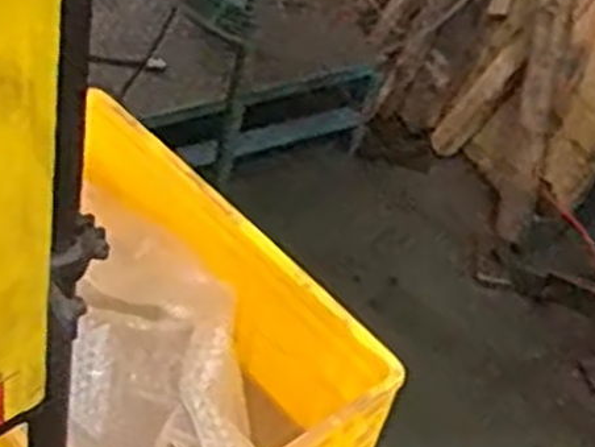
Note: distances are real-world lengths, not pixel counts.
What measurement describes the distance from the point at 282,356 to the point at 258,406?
5.7cm

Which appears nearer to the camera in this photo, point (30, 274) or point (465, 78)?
point (30, 274)

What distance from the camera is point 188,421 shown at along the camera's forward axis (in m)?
0.956

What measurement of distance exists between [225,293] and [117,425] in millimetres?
170

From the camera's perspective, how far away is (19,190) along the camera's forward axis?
1.218ft

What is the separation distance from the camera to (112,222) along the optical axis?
1.052m

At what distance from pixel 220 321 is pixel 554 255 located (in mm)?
1819

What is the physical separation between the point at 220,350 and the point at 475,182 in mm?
1886

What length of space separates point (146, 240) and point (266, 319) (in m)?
0.170

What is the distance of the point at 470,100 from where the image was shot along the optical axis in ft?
9.469

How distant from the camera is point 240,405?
37.88 inches

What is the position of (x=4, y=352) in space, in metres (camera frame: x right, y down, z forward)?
(-0.128, 0.056, 0.434)

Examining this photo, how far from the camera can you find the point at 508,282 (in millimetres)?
2639

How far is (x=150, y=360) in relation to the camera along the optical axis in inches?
40.90

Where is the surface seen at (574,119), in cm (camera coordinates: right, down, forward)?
(68.3, -25.7, 268.9)

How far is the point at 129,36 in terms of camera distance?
84.98 inches

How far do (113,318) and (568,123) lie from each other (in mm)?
1924

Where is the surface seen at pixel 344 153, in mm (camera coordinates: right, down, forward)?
(119, -186, 2814)

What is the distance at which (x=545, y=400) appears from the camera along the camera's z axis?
96.09 inches
